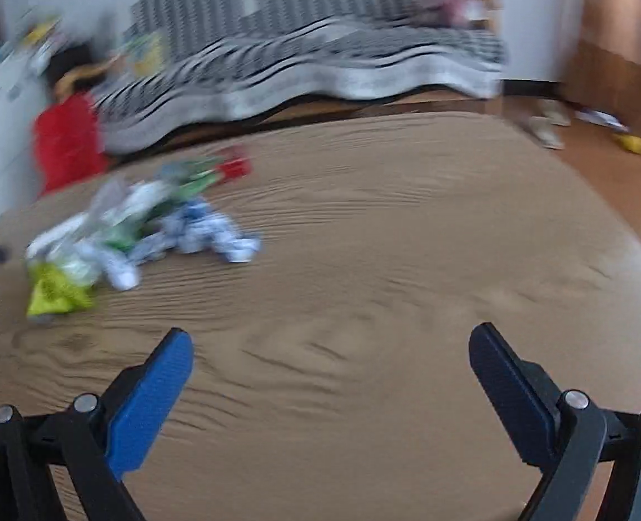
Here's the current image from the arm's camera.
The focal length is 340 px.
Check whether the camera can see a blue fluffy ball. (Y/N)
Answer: N.
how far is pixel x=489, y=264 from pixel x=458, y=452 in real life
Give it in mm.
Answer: 162 millimetres.
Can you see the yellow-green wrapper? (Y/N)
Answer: Y.
